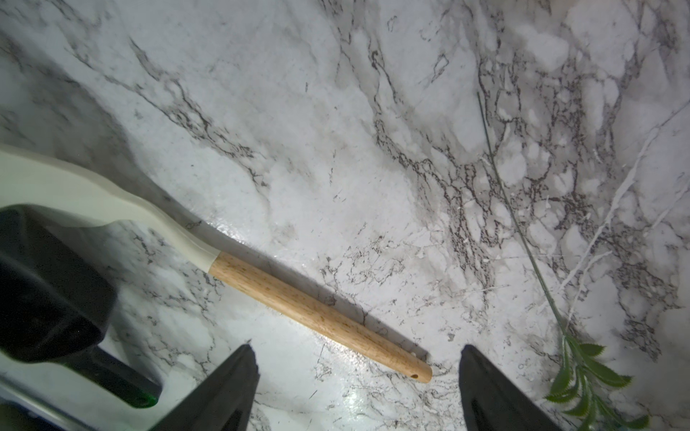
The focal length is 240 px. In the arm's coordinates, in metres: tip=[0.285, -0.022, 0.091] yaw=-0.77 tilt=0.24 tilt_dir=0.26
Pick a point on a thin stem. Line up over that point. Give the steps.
Thin stem: pixel (499, 180)
Spot straight below the gripper: (338, 263)
Offset right in the image ≈ 0.113 m
Offset up in the image ≈ 0.054 m
Image right, in the arm's axes = (cos(yaw), sin(yaw)) = (cos(-0.77), sin(-0.77)) = (0.718, -0.696)
Image up, in the arm's axes = (-sin(yaw), cos(yaw)) = (0.696, 0.718)
Move = offset right · image right + offset up · image up = 0.113 · (0.718, -0.696) + 0.054 · (0.696, 0.718) = (0.119, -0.040) m
Target = tip + move = (0.285, -0.022) + (0.119, -0.040) = (0.404, -0.062) m
Length of the move = √(0.119² + (-0.040)²) = 0.126 m
Lined up before moving (within 0.02 m)? 0.126 ≥ 0.02, so no
